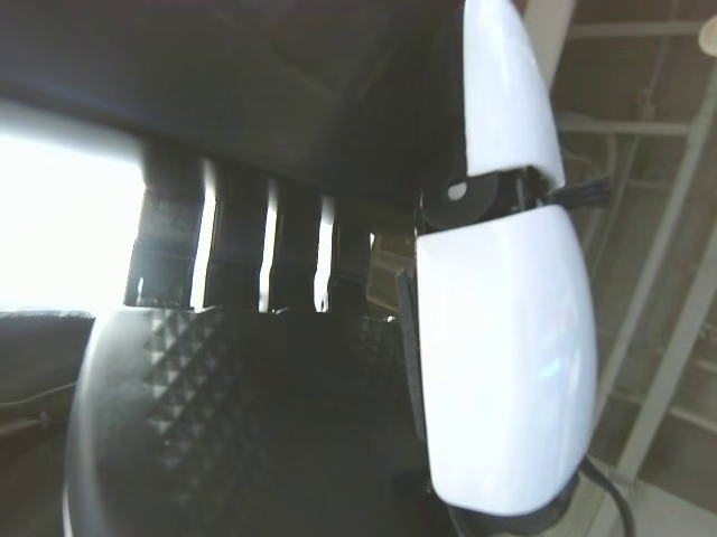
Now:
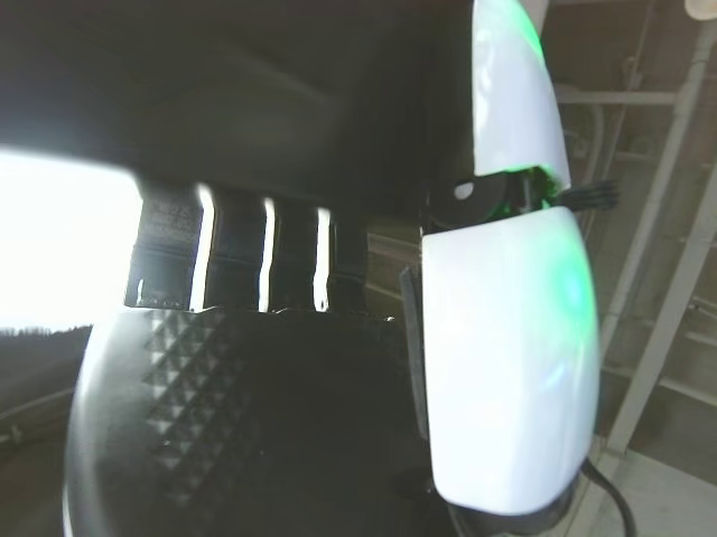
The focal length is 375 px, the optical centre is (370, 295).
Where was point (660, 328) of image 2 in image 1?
[671, 355]
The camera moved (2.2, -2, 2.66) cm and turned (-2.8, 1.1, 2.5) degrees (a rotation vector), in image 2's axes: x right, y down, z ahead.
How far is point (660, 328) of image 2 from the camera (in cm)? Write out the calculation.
Same point in image 1: (671, 355)
Lens distortion: too large to triangulate
Depth by eye ≈ 189.2 cm
